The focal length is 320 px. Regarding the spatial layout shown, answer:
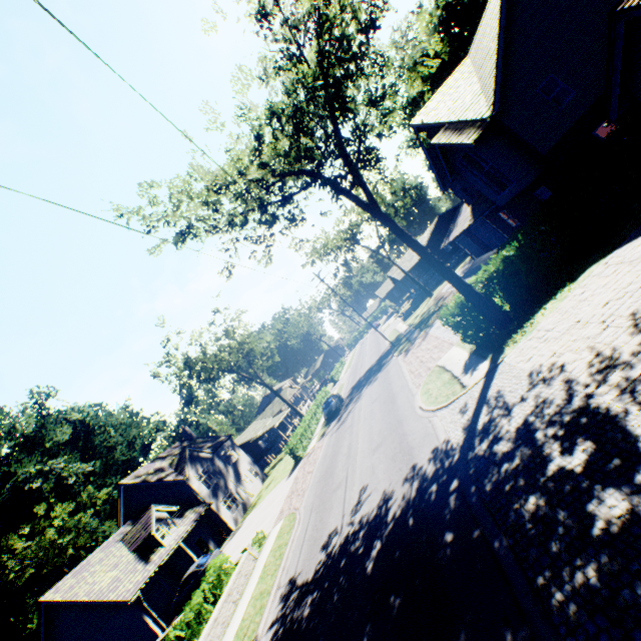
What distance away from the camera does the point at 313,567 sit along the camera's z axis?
37.4 ft

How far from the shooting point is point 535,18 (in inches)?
640

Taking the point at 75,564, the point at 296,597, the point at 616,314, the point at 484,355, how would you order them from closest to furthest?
the point at 616,314 < the point at 296,597 < the point at 484,355 < the point at 75,564

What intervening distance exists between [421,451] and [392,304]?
171ft

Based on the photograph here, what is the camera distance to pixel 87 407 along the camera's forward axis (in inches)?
2227

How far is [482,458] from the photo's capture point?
8195 mm

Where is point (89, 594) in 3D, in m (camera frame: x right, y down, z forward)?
(-15.42, 18.30, 21.41)

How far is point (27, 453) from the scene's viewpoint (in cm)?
4512

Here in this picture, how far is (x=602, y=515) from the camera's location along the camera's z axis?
15.8ft

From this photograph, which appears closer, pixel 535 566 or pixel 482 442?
pixel 535 566

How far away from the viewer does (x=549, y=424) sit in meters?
7.19

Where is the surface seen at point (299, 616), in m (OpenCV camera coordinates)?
(-0.62, 8.98, 9.73)

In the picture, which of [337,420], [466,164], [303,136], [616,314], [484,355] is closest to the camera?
[616,314]

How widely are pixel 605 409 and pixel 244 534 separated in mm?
26809

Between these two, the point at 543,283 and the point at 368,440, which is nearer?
the point at 543,283

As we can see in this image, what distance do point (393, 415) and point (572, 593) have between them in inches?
503

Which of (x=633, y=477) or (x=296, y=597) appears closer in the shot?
(x=633, y=477)

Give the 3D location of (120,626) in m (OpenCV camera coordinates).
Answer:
(-13.23, 20.26, 21.22)

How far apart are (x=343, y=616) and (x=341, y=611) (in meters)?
0.23

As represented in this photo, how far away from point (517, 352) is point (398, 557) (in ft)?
24.6

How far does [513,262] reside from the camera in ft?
44.8

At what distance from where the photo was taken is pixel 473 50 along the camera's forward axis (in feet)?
66.6

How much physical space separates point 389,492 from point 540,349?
6801mm
